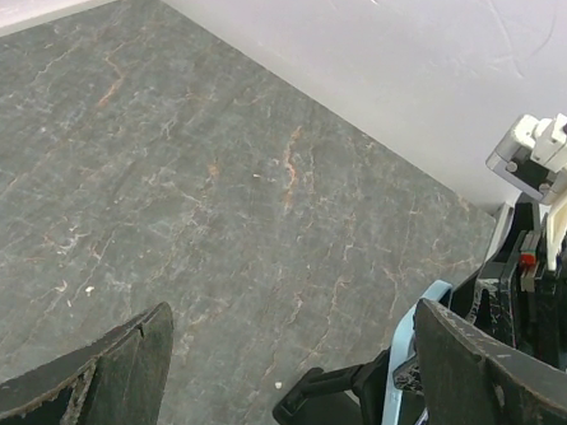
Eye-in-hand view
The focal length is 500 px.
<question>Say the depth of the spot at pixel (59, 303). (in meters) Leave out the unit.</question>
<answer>0.459</answer>
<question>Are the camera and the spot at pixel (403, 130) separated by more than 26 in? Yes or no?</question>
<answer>Yes.</answer>
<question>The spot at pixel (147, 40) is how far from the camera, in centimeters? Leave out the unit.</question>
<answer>78.7</answer>
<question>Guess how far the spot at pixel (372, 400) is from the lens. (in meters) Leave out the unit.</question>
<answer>0.368</answer>
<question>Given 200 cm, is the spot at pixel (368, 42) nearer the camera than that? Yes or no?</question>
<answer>Yes.</answer>
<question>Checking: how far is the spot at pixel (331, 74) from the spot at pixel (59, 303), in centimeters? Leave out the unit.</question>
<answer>56.9</answer>
